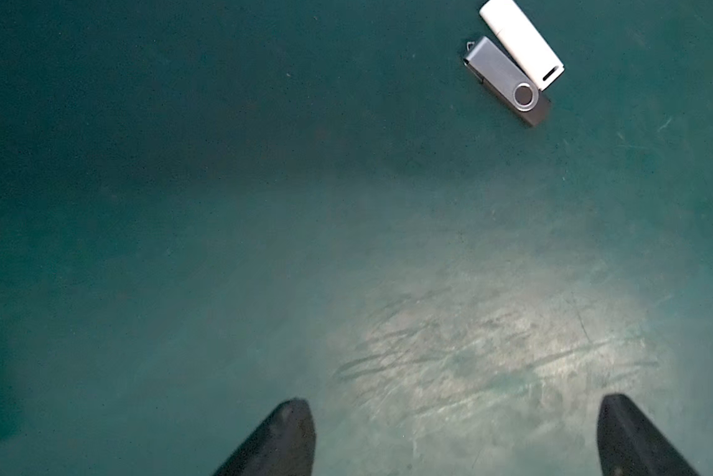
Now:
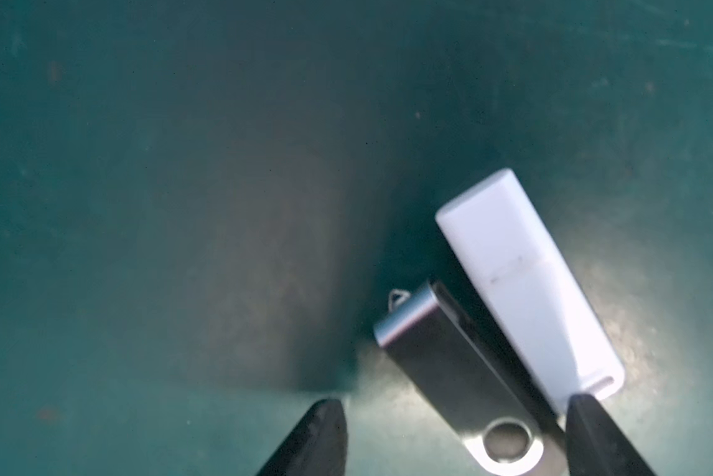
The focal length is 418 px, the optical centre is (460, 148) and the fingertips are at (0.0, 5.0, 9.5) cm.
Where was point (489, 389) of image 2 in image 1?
[513, 73]
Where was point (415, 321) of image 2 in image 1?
[480, 49]
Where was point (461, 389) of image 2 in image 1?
[502, 74]
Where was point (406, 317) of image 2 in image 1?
[476, 48]
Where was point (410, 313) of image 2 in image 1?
[477, 46]
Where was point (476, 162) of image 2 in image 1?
out of view
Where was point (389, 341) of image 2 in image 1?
[471, 58]
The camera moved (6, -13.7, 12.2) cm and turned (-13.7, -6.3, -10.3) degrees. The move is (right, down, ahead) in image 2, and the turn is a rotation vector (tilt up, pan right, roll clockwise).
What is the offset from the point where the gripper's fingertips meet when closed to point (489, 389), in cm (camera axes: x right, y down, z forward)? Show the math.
In image 1: (513, 73)
Lens distortion: small
With the camera's turn undone = (513, 73) rotated by (13.7, 6.3, 10.3) degrees = (590, -23)
Disparity in y = -23 - 389 = -412 px
Pixels from centre = -23 - 148 = -171 px
Depth = (focal length × move down - pixels from centre × move ahead) / disparity = (418 × (-13.7) - (-171) × 12.2) / (-412) = (-5726.6 - (-2086.2)) / (-412) = -3640.4 / (-412) = 8.8 cm
Right of the camera ≈ 0.6 cm
Down from the camera ≈ 4.7 cm
From the fingertips = (right, down, depth) - fingertips = (0.6, 4.7, 8.8) - (0.0, 5.0, 9.5) = (0.6, -0.3, -0.7) cm
Between the fingers? yes
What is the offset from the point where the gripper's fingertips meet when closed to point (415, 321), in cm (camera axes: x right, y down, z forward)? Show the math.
In image 1: (480, 49)
Lens distortion: small
With the camera's turn undone = (480, 49) rotated by (13.7, 6.3, 10.3) degrees = (559, -57)
Disparity in y = -57 - 321 = -378 px
Pixels from centre = -57 - 148 = -205 px
Depth = (focal length × move down - pixels from centre × move ahead) / disparity = (418 × (-13.7) - (-205) × 12.2) / (-378) = (-5726.6 - (-2501)) / (-378) = -3225.6 / (-378) = 8.5 cm
Right of the camera ≈ -0.9 cm
Down from the camera ≈ 3.3 cm
From the fingertips = (right, down, depth) - fingertips = (-0.9, 3.3, 8.5) - (0.0, 5.0, 9.5) = (-0.9, -1.7, -1.0) cm
Between the fingers? no
